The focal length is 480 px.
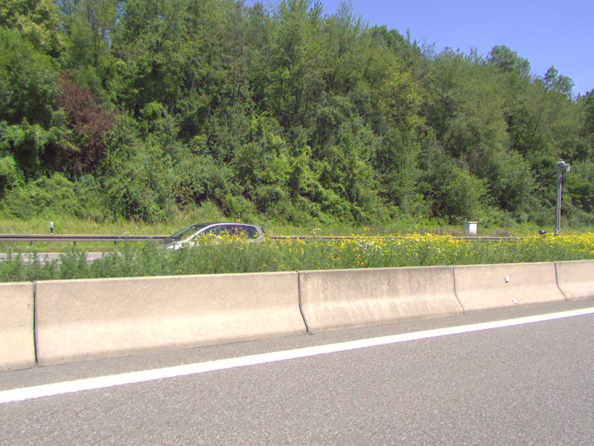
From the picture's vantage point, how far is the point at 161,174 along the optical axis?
36.4 metres

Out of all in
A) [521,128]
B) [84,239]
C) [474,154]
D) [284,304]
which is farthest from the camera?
[521,128]

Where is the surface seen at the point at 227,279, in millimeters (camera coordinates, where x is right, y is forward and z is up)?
(-907, 6235, -707)

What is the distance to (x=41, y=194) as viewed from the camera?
1131 inches

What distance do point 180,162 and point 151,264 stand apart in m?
35.3

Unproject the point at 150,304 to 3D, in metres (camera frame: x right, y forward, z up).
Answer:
(-1.74, 5.59, -0.93)

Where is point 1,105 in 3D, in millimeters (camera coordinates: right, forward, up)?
(-19023, 29111, 7324)

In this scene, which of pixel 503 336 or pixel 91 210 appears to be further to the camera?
pixel 91 210

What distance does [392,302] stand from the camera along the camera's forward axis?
26.2 ft

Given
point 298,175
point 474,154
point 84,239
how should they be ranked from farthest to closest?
point 474,154
point 298,175
point 84,239

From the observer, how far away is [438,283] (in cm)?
890

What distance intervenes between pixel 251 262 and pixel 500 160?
61.3 metres

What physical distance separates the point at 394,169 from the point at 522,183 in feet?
81.6

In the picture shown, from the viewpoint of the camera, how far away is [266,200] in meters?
41.2

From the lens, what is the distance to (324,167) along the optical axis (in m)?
45.3

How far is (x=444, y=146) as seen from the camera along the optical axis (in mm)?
62948

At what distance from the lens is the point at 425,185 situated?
55260mm

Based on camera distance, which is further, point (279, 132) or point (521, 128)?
point (521, 128)

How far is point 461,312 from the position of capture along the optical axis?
883 cm

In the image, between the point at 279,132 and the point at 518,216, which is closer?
the point at 279,132

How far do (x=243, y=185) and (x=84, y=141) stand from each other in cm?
1431

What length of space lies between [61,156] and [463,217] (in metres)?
37.0

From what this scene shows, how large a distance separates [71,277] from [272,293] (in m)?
2.64
